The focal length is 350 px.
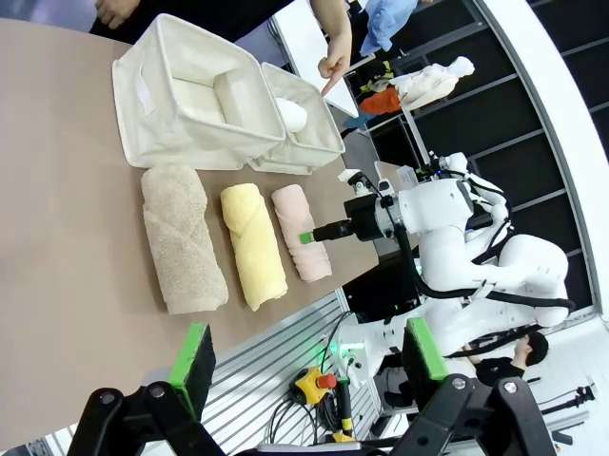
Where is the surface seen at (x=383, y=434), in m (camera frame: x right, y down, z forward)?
(0.283, 0.710, 1.053)

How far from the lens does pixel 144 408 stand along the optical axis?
92mm

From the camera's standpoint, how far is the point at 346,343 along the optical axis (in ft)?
3.425

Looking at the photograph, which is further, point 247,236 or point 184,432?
point 247,236

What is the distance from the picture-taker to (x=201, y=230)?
46.0cm

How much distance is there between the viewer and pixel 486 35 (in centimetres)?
361.1

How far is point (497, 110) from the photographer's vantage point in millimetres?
3764

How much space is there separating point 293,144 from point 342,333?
64.5 cm

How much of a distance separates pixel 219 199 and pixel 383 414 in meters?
1.047

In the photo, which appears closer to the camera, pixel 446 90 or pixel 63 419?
pixel 63 419

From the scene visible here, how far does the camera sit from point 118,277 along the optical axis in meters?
0.409

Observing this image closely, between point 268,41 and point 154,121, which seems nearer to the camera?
point 154,121

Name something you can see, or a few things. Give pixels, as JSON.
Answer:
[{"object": "white towel", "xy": [290, 113]}]

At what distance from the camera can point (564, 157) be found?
3273 millimetres

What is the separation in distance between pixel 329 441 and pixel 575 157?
13.953 ft

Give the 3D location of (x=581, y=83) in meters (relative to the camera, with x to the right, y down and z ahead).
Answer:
(3.469, -1.877, 2.985)

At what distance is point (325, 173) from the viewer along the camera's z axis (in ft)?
3.533

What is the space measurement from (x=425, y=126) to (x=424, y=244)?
4.223 meters
